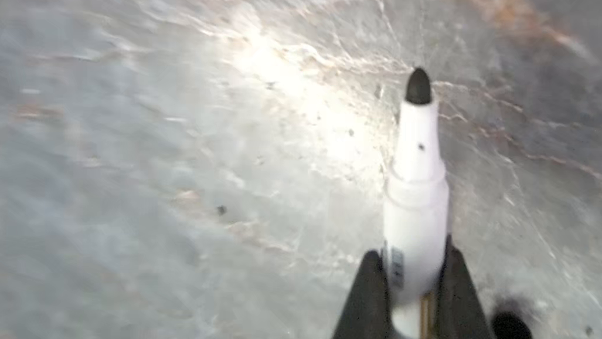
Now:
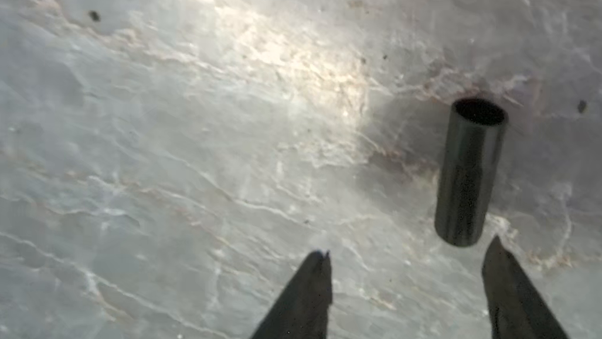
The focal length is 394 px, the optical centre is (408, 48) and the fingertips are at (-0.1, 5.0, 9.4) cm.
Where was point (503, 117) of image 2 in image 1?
[527, 330]
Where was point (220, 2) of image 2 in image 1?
[321, 217]
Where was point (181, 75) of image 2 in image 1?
[280, 260]
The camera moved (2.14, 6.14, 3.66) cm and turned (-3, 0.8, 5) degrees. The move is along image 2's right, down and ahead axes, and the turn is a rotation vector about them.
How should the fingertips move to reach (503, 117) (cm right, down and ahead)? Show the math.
Match in image 1: (527, 330)
Lens distortion: small, but non-square pixels can throw off triangulation
Depth by eye ≈ 9.7 cm
Right of the camera = (x − centre x) × depth ÷ focal length = (503 − 408) × 9.7 ÷ 394 = 2.3 cm
Down from the camera = (y − centre y) × depth ÷ focal length = (117 − 48) × 9.7 ÷ 394 = 1.7 cm
From the fingertips = (right, down, depth) − fingertips = (2.3, 1.7, 9.7) − (-0.1, 5.0, 9.4) = (2.4, -3.3, 0.3) cm
Between the fingers? no
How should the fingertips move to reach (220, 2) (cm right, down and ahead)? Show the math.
Match in image 1: (321, 217)
Lens distortion: small, but non-square pixels can throw off triangulation
Depth by eye ≈ 10.3 cm
Right of the camera = (x − centre x) × depth ÷ focal length = (220 − 408) × 10.3 ÷ 394 = -4.9 cm
Down from the camera = (y − centre y) × depth ÷ focal length = (2 − 48) × 10.3 ÷ 394 = -1.2 cm
From the fingertips = (right, down, depth) − fingertips = (-4.9, -1.2, 10.3) − (-0.1, 5.0, 9.4) = (-4.8, -6.2, 0.9) cm
Between the fingers? no
